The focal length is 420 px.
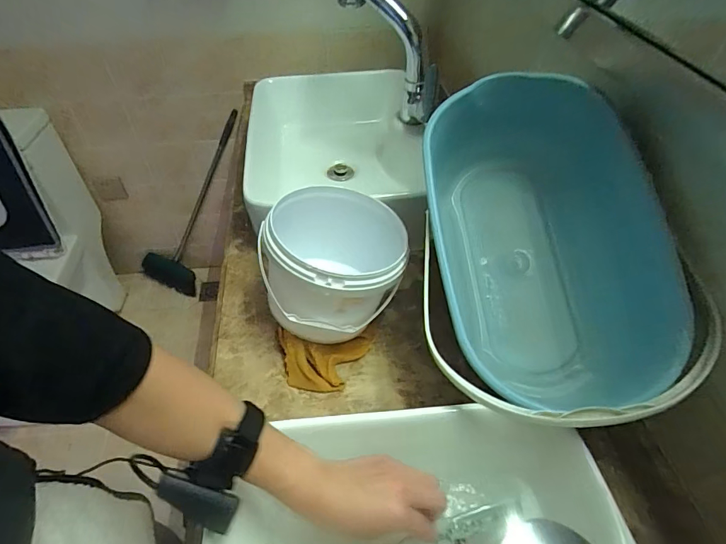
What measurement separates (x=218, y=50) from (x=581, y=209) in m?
0.969

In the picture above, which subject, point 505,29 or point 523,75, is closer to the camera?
point 523,75

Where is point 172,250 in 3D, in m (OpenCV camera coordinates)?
(-0.708, -0.079, 1.491)

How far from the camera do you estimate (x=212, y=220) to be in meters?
1.408

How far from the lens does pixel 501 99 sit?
22.56 inches

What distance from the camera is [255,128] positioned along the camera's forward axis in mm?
1022

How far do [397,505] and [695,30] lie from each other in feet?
4.924

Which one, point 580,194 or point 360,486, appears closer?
point 360,486

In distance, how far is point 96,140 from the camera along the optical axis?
116.0 centimetres

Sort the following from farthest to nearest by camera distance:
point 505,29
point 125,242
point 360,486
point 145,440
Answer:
point 125,242
point 505,29
point 360,486
point 145,440

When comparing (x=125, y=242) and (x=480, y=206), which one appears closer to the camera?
(x=480, y=206)

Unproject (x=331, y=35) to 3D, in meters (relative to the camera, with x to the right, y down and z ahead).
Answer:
(-0.084, -0.609, 1.049)

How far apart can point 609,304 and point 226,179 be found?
1076 millimetres

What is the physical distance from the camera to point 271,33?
3.400 feet

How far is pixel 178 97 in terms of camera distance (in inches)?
44.23

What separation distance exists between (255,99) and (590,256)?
2.564ft

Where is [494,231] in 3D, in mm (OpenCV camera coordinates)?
(216, -69, 709)

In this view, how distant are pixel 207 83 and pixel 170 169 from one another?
296 millimetres

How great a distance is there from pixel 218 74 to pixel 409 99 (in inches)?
24.97

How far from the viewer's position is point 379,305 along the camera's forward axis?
1.873 feet

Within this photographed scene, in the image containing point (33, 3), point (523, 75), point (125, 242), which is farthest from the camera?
point (125, 242)

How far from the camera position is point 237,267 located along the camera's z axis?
738 mm

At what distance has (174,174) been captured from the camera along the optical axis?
4.164 feet
